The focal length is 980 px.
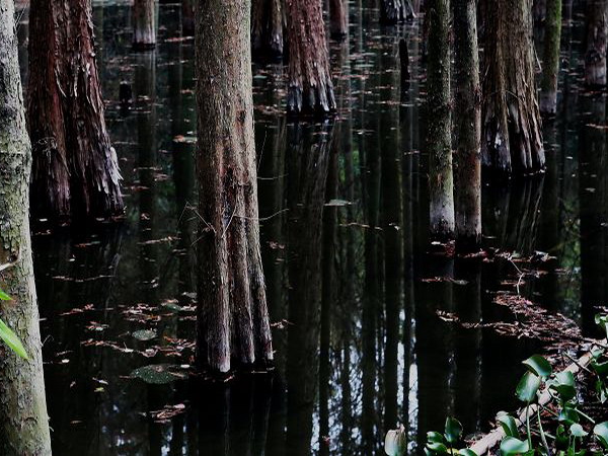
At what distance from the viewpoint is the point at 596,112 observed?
52.0ft

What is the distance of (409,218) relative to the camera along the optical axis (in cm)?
1049

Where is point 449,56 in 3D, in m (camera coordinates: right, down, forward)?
(1.28, -1.51, 8.66)

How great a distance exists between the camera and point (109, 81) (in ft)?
63.8

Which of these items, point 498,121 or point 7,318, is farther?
point 498,121

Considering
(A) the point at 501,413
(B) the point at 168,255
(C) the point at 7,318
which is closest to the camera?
(C) the point at 7,318

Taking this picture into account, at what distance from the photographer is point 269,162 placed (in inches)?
522

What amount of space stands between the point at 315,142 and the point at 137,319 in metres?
6.96

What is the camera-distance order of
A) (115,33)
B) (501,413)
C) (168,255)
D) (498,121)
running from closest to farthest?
(501,413)
(168,255)
(498,121)
(115,33)

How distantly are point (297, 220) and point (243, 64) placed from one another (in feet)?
14.1

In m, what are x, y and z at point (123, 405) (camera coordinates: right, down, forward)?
(-1.16, 1.14, 6.30)

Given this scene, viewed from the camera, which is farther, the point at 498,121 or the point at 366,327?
the point at 498,121

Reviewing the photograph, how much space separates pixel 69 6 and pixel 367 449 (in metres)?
5.70

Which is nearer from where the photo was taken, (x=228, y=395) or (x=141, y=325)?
(x=228, y=395)

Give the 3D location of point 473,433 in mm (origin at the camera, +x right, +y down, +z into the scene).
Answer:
(1018, 1231, 5910)

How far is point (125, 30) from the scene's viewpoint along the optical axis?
27.7 m

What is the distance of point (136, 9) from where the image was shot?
23.3m

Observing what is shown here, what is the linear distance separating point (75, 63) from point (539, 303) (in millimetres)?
5006

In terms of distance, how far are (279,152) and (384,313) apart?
243 inches

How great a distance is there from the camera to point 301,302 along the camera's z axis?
8.23 metres

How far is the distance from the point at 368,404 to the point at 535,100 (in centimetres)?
616

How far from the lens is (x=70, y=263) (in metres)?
9.16

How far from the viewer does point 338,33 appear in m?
25.3
